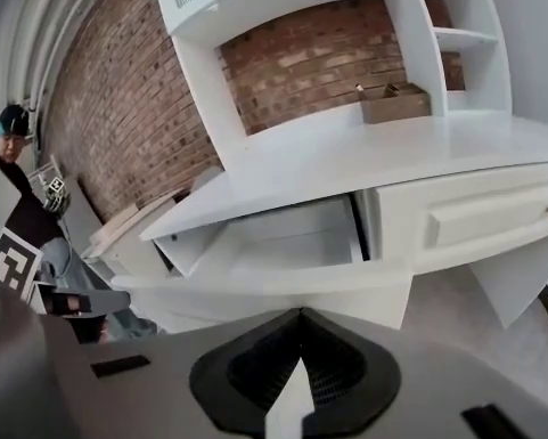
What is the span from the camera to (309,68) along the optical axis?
0.566 meters

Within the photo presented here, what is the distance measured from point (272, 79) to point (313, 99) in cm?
19.9

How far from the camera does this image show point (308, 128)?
24.94 inches

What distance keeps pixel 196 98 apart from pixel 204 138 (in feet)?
1.365

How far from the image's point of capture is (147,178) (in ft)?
3.652

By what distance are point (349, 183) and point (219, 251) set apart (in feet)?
1.219

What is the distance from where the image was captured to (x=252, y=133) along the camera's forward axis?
2.562ft

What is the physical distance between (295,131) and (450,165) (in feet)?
2.067

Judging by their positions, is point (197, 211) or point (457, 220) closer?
point (457, 220)

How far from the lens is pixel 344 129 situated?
1.763ft

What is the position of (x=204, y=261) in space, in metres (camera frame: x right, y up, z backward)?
(-0.163, -0.097, -0.389)

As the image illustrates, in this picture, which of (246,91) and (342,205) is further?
(246,91)

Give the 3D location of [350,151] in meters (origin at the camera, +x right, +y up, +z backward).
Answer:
(0.115, 0.107, -0.237)

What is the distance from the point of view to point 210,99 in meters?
0.525

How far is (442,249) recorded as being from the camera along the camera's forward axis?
15.5 cm

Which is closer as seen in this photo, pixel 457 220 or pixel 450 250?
pixel 457 220

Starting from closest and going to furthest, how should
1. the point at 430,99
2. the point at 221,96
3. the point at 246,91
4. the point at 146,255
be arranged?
the point at 430,99
the point at 221,96
the point at 246,91
the point at 146,255

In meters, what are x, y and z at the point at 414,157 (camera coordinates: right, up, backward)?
(0.147, 0.068, -0.142)

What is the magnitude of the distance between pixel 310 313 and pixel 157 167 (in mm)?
1297

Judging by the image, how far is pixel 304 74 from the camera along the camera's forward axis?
58.3 centimetres

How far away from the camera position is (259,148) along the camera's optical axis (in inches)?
28.77

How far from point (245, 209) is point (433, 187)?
198 mm

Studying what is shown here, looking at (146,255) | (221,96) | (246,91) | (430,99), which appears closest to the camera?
(430,99)
